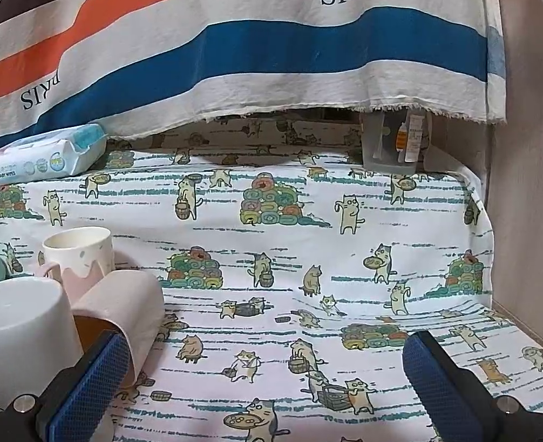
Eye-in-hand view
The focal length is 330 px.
What's the depth to the spot at (76, 9)? Tell me briefly.
Answer: 39.1 cm from the camera.
The spot at (221, 72) vs the spot at (426, 158): is the first one nearer the camera?
Answer: Yes.
How far back from the lens is the spot at (156, 171)? Tell me briefly.
Answer: Looks like 40.9 cm.
What's the z-distance of the spot at (399, 335) from the camera? Answer in a sentence.
Answer: I'd say 31.3 cm.
Give the 3D distance separating the spot at (221, 72) and the spot at (76, 9). Tell me briefly.
Answer: About 32.5 cm apart.
depth of the spot at (167, 325)
Answer in a sentence.
Answer: I'd estimate 33.1 cm.
